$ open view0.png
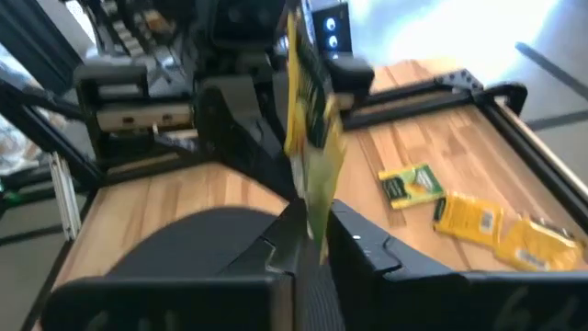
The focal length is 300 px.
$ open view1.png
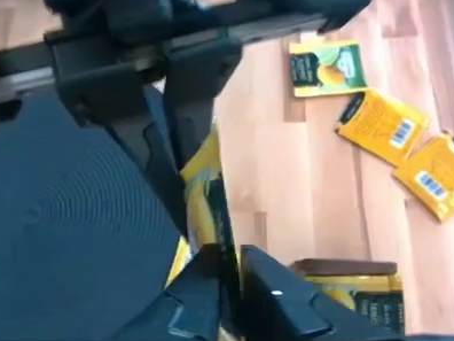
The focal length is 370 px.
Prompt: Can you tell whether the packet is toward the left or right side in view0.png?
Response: right

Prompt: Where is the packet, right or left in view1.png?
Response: right

